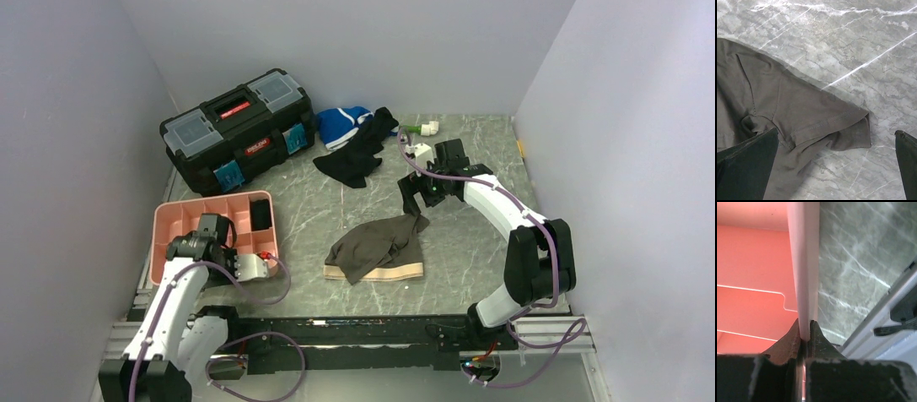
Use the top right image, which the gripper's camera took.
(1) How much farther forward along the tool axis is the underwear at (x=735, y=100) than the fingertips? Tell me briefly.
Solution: 0.082 m or so.
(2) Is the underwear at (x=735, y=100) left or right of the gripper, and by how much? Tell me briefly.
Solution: Should be 0.125 m to the left.
